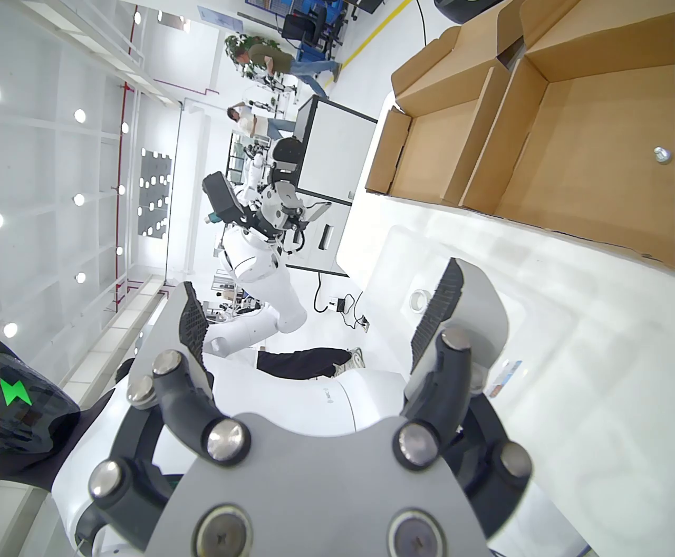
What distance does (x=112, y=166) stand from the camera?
4.949 metres

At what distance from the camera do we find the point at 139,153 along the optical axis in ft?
17.648

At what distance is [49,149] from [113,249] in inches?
97.95

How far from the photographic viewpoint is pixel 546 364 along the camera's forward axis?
286 millimetres

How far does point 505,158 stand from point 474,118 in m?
0.077

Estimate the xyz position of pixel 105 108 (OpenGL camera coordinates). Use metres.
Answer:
(-3.923, 2.970, -4.386)

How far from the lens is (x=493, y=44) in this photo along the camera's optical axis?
358 millimetres

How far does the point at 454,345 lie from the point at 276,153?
0.381m

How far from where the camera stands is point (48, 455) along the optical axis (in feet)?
1.186

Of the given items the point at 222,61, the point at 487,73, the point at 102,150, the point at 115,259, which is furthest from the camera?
the point at 115,259

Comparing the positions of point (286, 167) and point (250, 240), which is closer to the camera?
point (286, 167)

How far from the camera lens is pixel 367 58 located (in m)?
2.848

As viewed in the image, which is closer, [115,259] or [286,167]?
[286,167]

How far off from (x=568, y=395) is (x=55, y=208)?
572.0cm

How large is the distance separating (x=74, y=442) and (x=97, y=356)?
6228mm

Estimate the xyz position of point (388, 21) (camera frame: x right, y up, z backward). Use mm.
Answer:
(716, 2629, -2485)

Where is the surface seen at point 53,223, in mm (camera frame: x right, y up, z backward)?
(-4168, 746, -3772)

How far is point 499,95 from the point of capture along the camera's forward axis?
1.182 feet

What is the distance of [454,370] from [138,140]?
23.872ft

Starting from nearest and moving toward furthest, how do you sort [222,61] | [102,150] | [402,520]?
[402,520] → [102,150] → [222,61]

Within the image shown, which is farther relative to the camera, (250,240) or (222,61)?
(222,61)

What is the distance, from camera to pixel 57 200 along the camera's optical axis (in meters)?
3.745

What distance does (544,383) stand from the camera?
284mm
